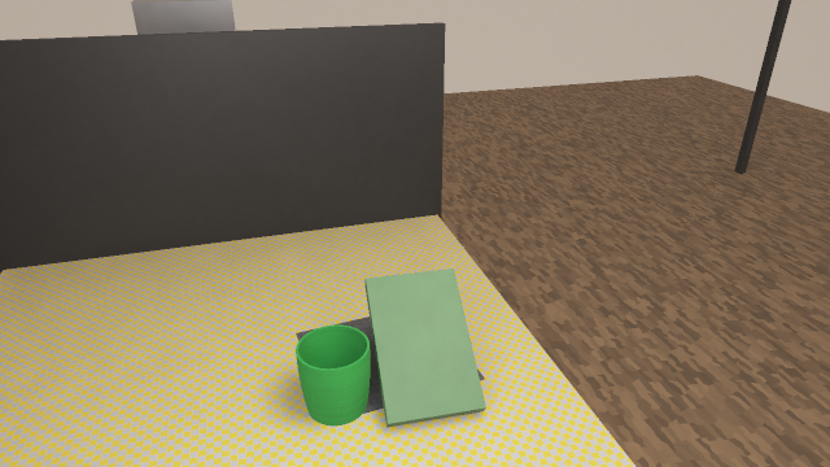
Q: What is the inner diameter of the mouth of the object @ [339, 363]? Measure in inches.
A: 4.2
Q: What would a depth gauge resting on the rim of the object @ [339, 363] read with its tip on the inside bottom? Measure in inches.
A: 4.6
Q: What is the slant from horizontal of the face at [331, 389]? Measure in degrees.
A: 88
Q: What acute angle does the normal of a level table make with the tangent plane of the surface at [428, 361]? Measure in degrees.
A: 55
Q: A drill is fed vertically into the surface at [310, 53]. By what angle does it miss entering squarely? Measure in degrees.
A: 90
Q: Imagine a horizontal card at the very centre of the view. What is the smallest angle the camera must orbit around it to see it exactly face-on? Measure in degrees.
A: 63
